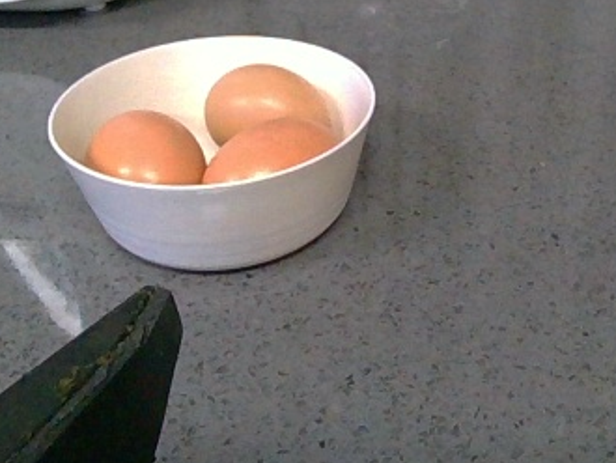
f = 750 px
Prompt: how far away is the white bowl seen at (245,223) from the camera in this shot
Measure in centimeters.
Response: about 24.3cm

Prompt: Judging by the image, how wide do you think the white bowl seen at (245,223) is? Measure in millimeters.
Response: about 102mm

